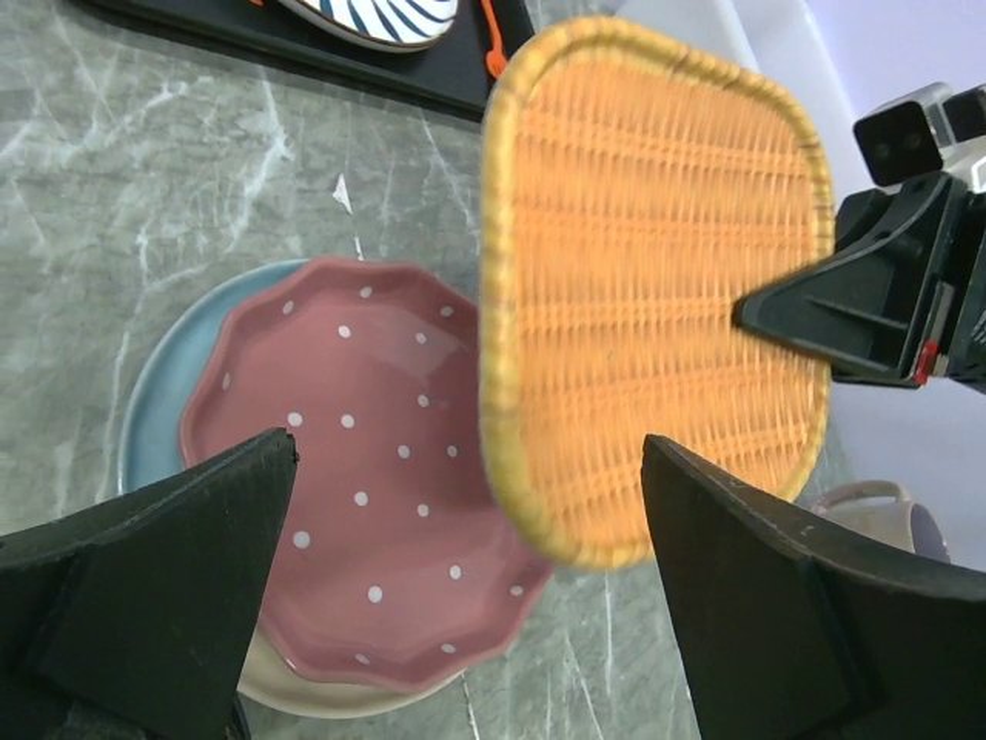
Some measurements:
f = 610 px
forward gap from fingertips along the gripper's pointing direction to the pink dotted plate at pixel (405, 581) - 1.8 cm
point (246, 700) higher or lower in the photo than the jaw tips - lower
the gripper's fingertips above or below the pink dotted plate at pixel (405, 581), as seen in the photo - above
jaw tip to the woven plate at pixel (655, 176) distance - 14.8 cm
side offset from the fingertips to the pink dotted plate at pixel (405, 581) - left 3.2 cm
